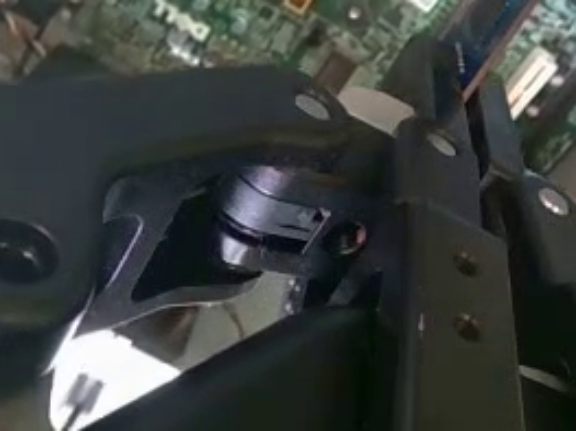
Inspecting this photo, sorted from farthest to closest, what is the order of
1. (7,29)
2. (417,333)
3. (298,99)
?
1. (7,29)
2. (298,99)
3. (417,333)

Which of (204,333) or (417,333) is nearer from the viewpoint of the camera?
(417,333)

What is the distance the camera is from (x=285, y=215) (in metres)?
0.116

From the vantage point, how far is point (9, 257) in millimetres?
77

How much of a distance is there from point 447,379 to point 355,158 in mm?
49

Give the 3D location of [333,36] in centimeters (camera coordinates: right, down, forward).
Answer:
(2.0, -7.9, 37.9)

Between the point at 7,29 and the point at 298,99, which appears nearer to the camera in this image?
the point at 298,99

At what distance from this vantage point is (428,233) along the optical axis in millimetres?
96

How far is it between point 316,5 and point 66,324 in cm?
31.6

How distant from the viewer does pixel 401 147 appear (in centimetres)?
12.0

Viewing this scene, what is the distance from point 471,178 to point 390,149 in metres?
0.012

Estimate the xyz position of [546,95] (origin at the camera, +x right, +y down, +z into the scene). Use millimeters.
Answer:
(116, -54, 375)

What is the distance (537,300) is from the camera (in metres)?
0.102

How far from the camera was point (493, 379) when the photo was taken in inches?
3.06

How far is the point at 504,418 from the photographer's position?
0.074 meters

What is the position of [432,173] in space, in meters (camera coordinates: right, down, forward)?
(0.019, -0.006, 0.114)

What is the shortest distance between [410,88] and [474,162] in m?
0.026

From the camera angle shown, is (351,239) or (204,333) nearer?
(351,239)

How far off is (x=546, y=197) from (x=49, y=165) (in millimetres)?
71

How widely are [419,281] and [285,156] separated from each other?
0.030 meters

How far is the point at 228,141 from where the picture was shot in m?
0.103

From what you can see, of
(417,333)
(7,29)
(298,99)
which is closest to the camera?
(417,333)

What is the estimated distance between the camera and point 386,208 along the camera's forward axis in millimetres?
108
